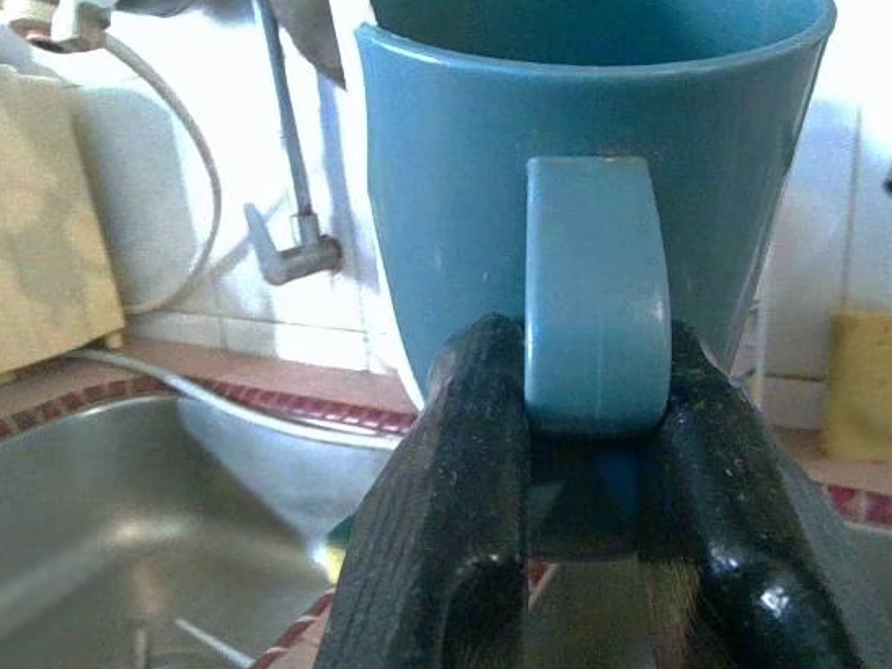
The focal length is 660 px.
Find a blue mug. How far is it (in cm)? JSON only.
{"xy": [586, 108], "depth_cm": 8.2}
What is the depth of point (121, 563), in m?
0.594
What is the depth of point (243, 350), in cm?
66.9
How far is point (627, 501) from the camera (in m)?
0.082
